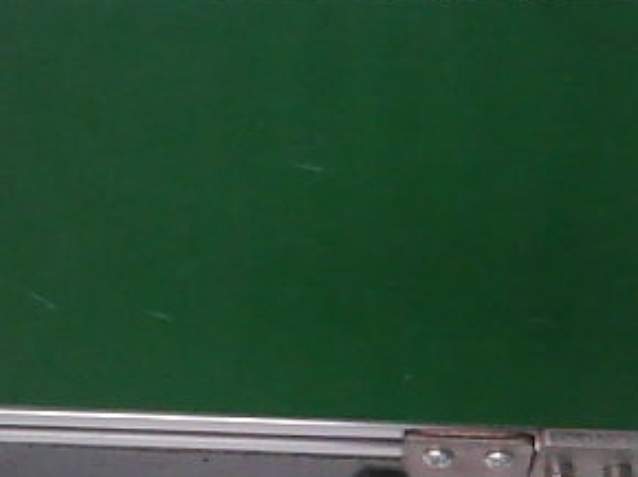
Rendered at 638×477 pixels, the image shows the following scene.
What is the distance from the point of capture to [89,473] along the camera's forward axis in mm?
313

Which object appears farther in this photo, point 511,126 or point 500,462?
point 511,126

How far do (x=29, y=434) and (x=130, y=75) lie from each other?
117 mm

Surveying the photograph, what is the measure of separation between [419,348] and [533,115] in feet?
0.282

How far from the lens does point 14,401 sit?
0.926 feet

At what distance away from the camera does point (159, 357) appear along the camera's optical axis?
0.941 feet

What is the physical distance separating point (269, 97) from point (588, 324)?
0.388 feet

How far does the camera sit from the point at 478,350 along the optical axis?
0.283 meters

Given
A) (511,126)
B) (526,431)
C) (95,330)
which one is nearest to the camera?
(526,431)

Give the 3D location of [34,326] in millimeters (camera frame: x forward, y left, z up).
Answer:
(293, 77, -24)

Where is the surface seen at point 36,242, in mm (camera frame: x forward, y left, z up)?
(307, 79, -1)

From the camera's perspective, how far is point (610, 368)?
27.8cm

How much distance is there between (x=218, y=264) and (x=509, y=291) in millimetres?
80

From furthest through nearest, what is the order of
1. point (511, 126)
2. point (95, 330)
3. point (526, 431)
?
point (511, 126)
point (95, 330)
point (526, 431)

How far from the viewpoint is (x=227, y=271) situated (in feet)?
0.984

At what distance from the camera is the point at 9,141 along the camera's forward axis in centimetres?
32.7

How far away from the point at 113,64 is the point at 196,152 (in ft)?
0.147

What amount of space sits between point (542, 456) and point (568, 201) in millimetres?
76

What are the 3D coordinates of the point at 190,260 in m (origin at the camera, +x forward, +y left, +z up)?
(0.302, 0.036, -0.006)

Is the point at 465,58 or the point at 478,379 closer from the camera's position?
the point at 478,379

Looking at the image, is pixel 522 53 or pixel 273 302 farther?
pixel 522 53

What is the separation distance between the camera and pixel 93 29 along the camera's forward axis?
0.350m

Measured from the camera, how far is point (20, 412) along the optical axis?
0.282 m
